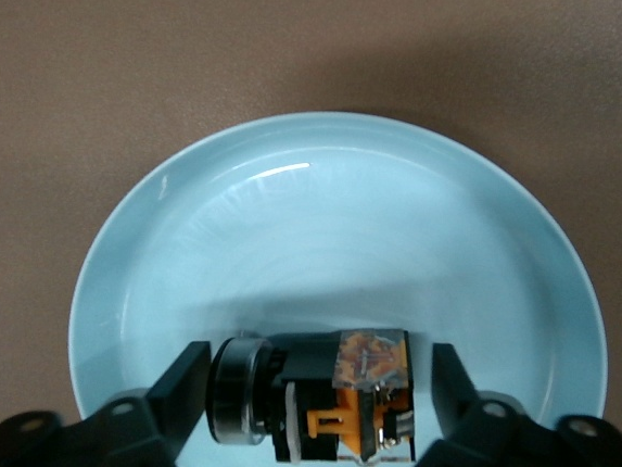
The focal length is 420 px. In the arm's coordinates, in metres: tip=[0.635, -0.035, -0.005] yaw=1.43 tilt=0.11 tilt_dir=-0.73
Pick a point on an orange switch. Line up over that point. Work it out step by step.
Orange switch: pixel (352, 394)
Going straight down, the gripper lands at: (321, 370)
Gap right in the picture: about 0.014 m
Gap up in the picture: about 0.012 m (measured in the arm's xy plane; from this camera angle, the point appears below the landing spot)
Picture right, in the arm's axes = (cos(yaw), sin(yaw)) = (cos(1.43), sin(1.43)) = (0.140, 0.990)
Picture up, in the arm's axes = (-sin(yaw), cos(yaw)) = (-0.990, 0.140)
Move = gap right * picture right + gap up * picture up = 0.014 * (0.140, 0.990) + 0.012 * (-0.990, 0.140) = (-0.010, 0.016) m
Target = tip + move = (0.635, -0.035) + (-0.010, 0.016) = (0.625, -0.019) m
Length of the move = sqrt((-0.010)^2 + 0.016^2) = 0.019 m
Already lined up (within 0.02 m)? 0.019 < 0.02, so yes
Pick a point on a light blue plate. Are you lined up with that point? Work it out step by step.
Light blue plate: pixel (322, 162)
Going straight down, the gripper lands at: (321, 370)
Gap right in the picture: about 0.005 m
Gap up in the picture: about 0.081 m
Picture right, in the arm's axes = (cos(yaw), sin(yaw)) = (cos(1.43), sin(1.43)) = (0.140, 0.990)
Picture up, in the arm's axes = (-sin(yaw), cos(yaw)) = (-0.990, 0.140)
Move = gap right * picture right + gap up * picture up = 0.005 * (0.140, 0.990) + 0.081 * (-0.990, 0.140) = (-0.079, 0.016) m
Target = tip + move = (0.635, -0.035) + (-0.079, 0.016) = (0.556, -0.019) m
Length of the move = sqrt((-0.079)^2 + 0.016^2) = 0.081 m
Lined up (within 0.02 m)? 0.081 >= 0.02, so no
